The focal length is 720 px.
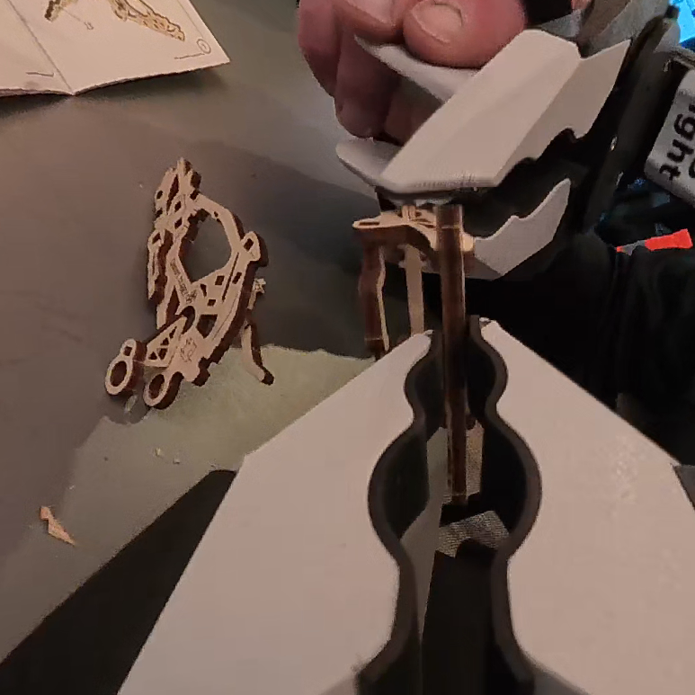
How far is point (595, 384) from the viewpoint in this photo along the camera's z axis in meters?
0.47

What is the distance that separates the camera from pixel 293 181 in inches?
14.53

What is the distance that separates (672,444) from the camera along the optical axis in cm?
36.2

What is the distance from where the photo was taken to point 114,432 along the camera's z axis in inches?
8.97

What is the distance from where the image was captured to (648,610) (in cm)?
6.9

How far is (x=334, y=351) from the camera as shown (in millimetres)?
336

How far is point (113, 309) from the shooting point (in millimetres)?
249

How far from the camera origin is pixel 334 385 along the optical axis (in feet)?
1.07
